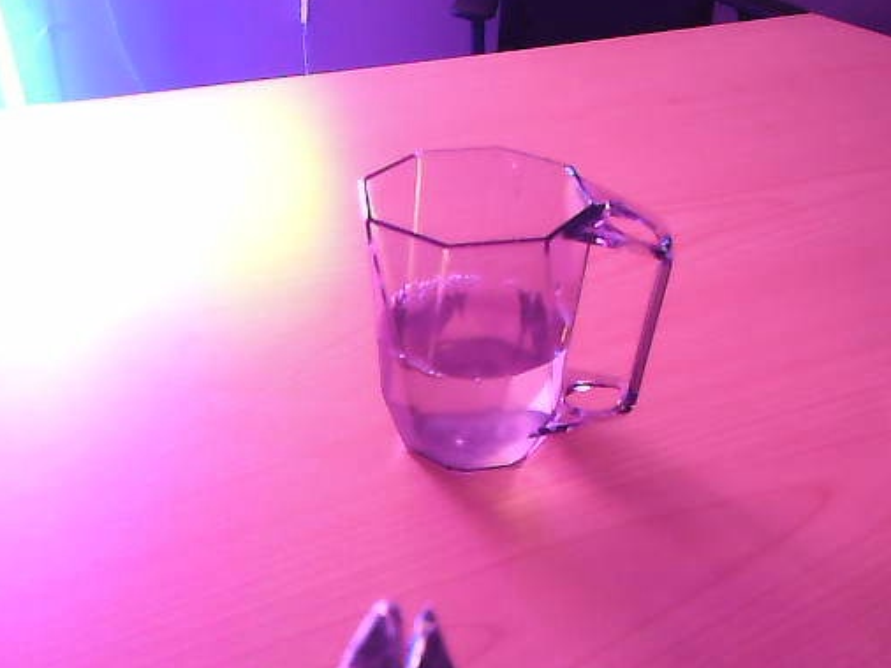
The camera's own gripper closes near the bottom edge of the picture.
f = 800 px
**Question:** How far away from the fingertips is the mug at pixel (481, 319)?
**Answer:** 0.174 m in a straight line.

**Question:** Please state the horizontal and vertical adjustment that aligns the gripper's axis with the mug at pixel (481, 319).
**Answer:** It's 0.006 m right and 0.049 m down.

